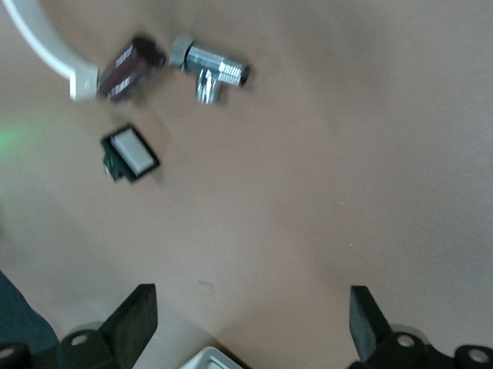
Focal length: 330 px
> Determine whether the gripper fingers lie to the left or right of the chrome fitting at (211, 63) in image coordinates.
right
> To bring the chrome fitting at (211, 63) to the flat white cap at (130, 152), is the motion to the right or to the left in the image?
left
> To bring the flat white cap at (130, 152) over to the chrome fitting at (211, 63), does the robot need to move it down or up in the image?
up
